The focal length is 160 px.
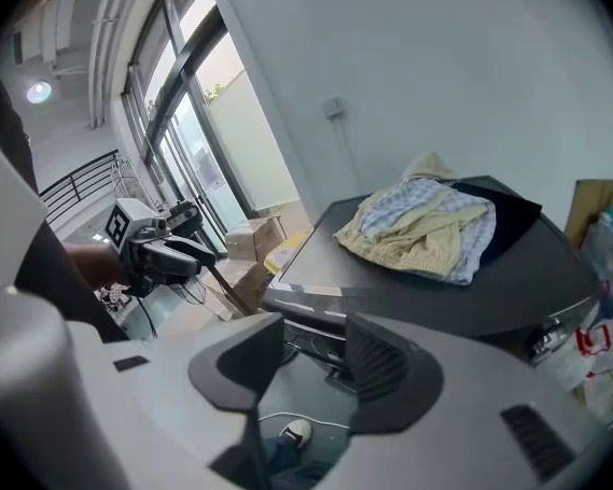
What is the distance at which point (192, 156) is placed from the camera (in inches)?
68.59

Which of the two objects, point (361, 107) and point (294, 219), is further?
point (294, 219)

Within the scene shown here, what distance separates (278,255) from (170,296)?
2829mm

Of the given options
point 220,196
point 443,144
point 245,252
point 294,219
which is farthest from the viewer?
point 220,196

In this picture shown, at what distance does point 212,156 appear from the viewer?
5.119 feet

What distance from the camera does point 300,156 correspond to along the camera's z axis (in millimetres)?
852

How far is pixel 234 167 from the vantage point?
1572 mm

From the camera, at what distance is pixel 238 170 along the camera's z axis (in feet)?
5.159

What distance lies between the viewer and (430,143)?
521mm

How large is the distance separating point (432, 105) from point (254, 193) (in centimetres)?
165.6

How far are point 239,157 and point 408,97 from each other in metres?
1.520

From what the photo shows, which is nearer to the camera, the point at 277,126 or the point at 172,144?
the point at 277,126

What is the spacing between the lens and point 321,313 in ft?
0.781

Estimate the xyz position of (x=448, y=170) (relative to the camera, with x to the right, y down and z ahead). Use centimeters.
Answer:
(41.5, -21.2, 34.9)

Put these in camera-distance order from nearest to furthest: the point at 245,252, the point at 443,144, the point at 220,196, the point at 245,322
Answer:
1. the point at 245,322
2. the point at 443,144
3. the point at 245,252
4. the point at 220,196

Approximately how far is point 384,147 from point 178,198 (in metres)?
3.204

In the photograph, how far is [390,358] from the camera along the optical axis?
0.062 metres

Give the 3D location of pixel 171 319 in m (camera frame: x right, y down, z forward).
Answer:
(-1.951, 1.101, 1.882)

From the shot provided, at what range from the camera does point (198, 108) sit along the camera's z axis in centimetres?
118.0

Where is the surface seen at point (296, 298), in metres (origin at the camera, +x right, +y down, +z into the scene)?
(-0.018, 0.097, 0.286)

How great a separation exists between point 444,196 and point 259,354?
37.8 cm

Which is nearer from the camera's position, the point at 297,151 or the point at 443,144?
the point at 443,144

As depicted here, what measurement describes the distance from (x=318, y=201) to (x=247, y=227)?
31.06 inches
